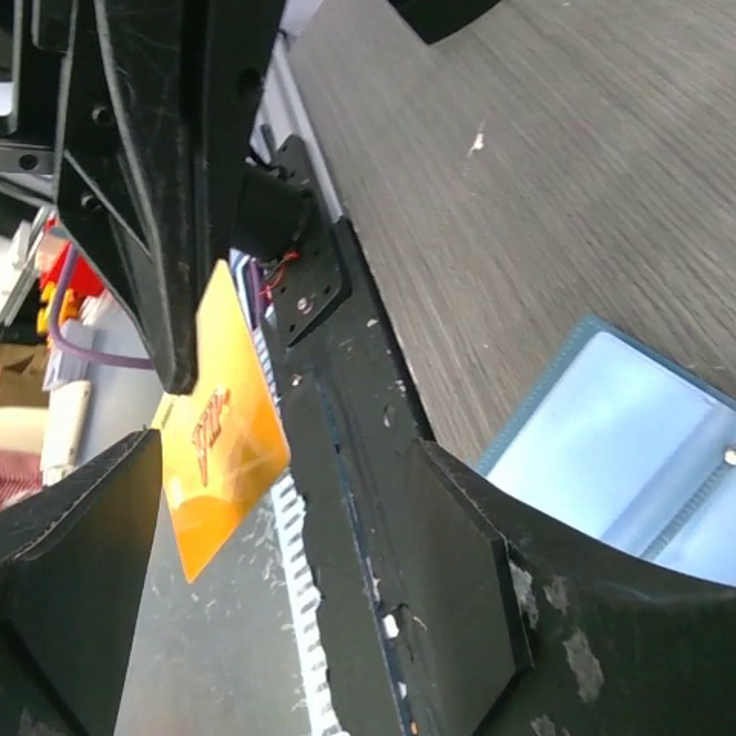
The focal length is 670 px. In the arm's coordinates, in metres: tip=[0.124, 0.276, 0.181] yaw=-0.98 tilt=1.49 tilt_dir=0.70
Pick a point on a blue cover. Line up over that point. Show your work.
Blue cover: pixel (627, 451)
Going straight down, the gripper lands at: (276, 445)
Gap right in the image ≈ 0.010 m
Gap up in the image ≈ 0.039 m
Image right, in the arm's axes = (cos(yaw), sin(yaw)) = (cos(-0.98), sin(-0.98)) = (0.557, -0.830)
Image up, in the arm's axes = (-sin(yaw), cos(yaw)) = (0.830, 0.557)
Move = gap right · image right + gap up · image up = 0.010 · (0.557, -0.830) + 0.039 · (0.830, 0.557) = (0.038, 0.013) m
New position = tip + move = (0.124, 0.276) + (0.038, 0.013) = (0.162, 0.289) m
Distance to move = √(0.038² + 0.013²) = 0.040 m
Lined up to begin with (within 0.02 m)? 0.040 ≥ 0.02, so no
